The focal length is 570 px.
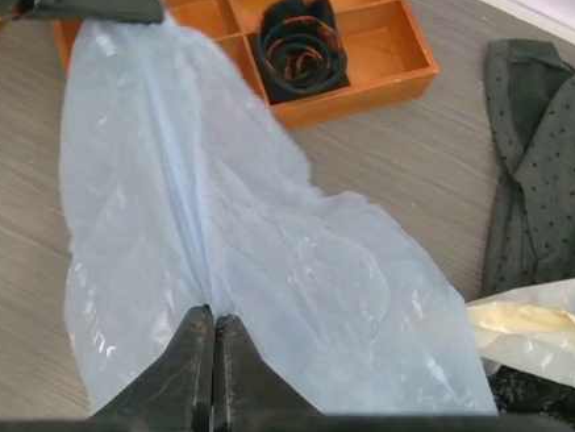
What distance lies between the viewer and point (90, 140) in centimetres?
28.6

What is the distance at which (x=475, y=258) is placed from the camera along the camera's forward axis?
22.49 inches

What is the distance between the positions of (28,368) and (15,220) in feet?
0.455

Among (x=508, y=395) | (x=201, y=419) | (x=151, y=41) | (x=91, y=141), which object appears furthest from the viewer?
(x=508, y=395)

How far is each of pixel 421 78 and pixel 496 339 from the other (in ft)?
0.897

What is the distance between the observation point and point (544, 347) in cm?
41.3

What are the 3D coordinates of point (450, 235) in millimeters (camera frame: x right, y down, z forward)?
(157, 20, 576)

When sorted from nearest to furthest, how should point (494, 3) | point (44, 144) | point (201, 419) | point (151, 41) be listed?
1. point (201, 419)
2. point (151, 41)
3. point (44, 144)
4. point (494, 3)

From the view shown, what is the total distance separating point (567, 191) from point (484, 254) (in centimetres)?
9.8

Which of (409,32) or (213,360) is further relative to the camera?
(409,32)

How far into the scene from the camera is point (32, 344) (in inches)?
18.75

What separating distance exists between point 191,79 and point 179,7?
1.130 ft

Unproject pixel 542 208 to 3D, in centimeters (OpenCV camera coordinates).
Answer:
(23.7, -0.6, 56.2)

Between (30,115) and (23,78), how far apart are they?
0.043 m

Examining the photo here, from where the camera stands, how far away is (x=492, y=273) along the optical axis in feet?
1.802

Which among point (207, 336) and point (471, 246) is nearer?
point (207, 336)

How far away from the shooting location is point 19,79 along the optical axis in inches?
22.05

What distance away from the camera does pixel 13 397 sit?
45.9cm

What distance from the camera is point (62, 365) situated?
1.557 feet

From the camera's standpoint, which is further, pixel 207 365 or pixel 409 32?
pixel 409 32

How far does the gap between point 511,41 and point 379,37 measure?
13.7 cm

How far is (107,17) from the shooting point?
0.321 metres

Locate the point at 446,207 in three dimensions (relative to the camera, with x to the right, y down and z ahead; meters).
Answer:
(0.156, -0.007, 0.586)
